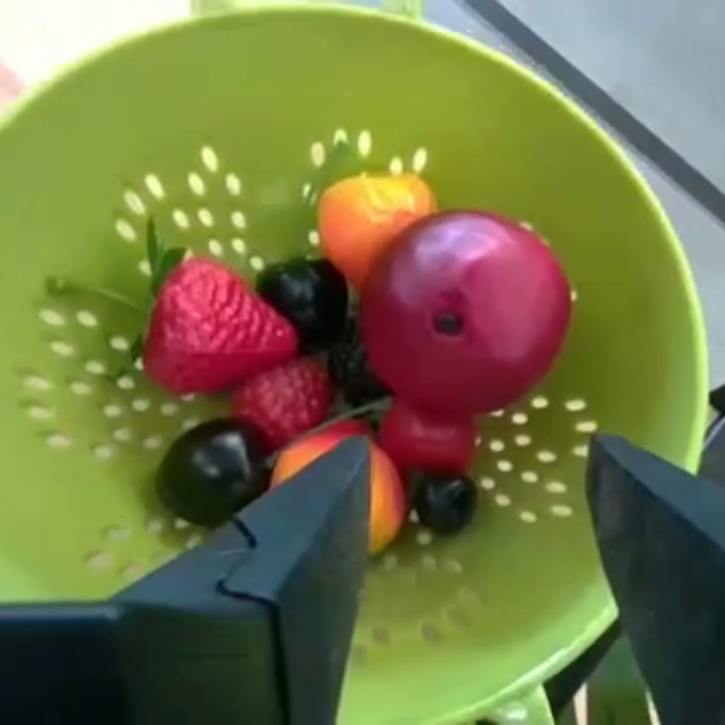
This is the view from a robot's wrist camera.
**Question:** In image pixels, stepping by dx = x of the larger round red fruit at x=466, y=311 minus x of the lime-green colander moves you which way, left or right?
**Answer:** Right

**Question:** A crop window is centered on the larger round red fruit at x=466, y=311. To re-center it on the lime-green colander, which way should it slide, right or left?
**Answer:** Left

